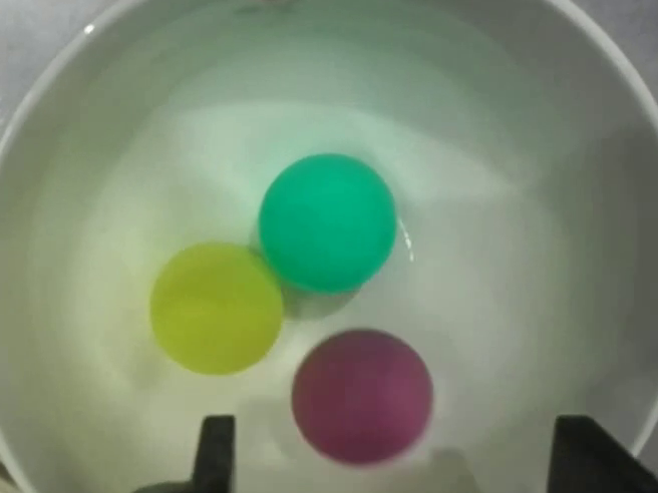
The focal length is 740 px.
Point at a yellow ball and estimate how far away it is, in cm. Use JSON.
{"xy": [216, 309], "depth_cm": 21.2}
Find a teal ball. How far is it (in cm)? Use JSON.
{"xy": [326, 222], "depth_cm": 20.3}
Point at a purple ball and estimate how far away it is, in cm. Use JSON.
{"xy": [363, 397], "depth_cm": 22.9}
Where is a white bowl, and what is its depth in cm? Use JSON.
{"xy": [540, 296], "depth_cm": 21.8}
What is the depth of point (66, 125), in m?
0.166
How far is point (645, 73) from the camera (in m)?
0.229
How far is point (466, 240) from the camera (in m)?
0.227
